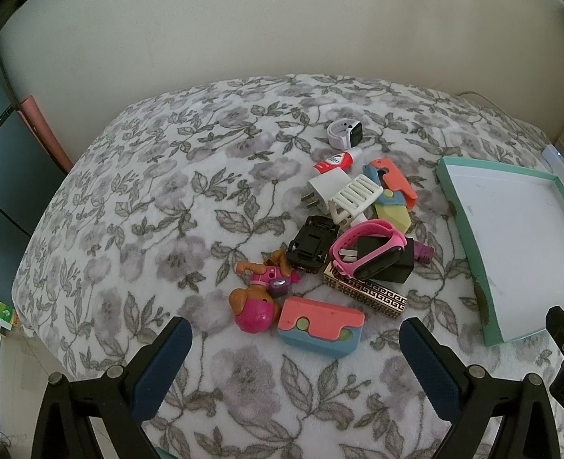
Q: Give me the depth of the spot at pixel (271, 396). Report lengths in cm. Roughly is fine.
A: 18 centimetres
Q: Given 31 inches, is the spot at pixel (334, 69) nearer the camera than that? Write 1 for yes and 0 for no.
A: 1
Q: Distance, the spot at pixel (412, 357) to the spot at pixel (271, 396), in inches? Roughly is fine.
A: 6 inches
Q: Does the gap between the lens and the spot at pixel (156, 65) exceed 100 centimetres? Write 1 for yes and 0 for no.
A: 0
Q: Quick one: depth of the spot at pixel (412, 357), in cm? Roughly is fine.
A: 9 centimetres
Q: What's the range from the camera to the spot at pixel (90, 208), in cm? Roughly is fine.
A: 37 centimetres
